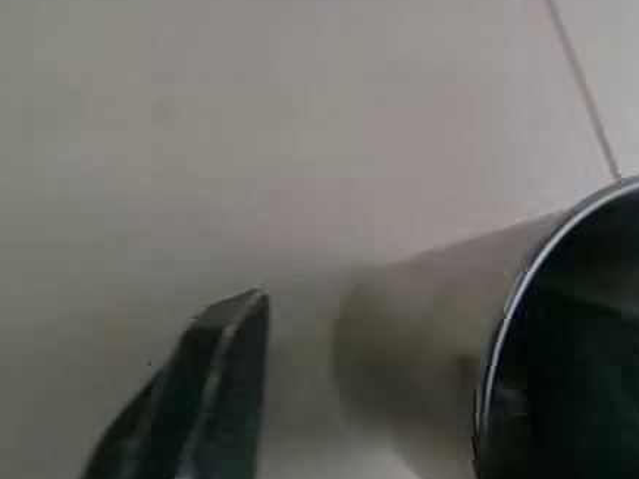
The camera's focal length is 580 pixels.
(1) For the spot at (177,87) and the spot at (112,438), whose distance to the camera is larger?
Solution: the spot at (177,87)
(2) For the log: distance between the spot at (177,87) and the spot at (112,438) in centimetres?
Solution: around 9.5 cm
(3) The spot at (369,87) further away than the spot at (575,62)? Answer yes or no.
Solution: no
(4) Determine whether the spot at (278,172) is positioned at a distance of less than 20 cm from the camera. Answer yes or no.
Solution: yes
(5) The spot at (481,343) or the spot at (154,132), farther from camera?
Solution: the spot at (154,132)
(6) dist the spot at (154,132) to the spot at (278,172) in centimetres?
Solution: around 3.0 cm
